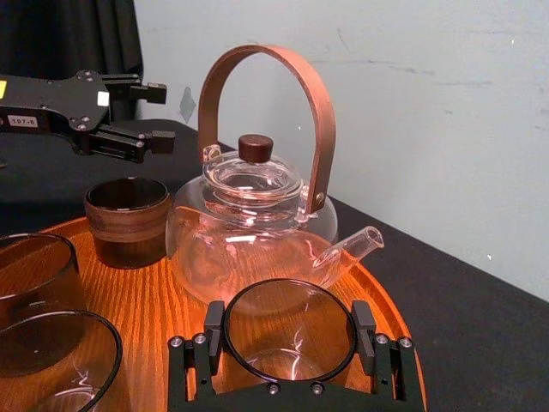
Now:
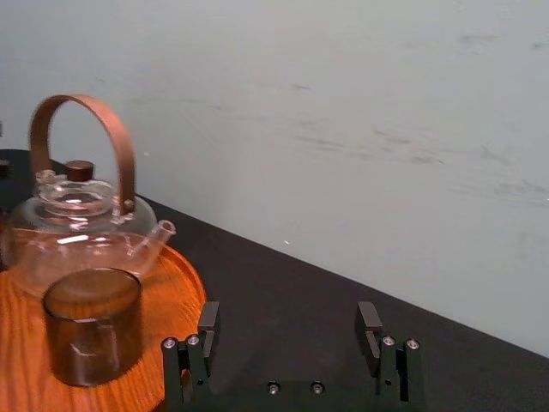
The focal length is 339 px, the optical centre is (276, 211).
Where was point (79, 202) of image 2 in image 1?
[251, 189]
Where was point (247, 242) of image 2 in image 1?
[427, 250]
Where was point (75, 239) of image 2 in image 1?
[246, 238]
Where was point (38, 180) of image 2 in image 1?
[204, 157]
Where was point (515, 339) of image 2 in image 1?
out of view
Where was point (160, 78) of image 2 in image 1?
[332, 35]
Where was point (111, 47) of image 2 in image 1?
[275, 2]
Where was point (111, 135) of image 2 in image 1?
[312, 101]
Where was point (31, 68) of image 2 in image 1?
[188, 35]
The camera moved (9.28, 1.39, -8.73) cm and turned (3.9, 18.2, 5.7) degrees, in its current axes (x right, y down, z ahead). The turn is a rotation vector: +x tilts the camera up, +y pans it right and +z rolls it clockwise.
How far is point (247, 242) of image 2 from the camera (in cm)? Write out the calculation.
Same point in image 1: (427, 250)
Lens distortion: small
With the camera's turn undone = (427, 250) rotated by (-3.9, -18.2, -5.7) degrees = (315, 260)
Disparity in x = 315 - 247 = 68 px
Pixels from centre = 315 - 276 = 39 px
Depth = (focal length * move right - pixels from centre * move ahead) / disparity = (339 * 9.28 - 39 * (-8.73)) / 68 = (3145.92 - (-340.47)) / 68 = 3486.39 / 68 = 51.3 cm
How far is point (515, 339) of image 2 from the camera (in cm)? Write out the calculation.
Same point in image 1: out of view, so can't triangulate
Depth ~ 36.2 cm
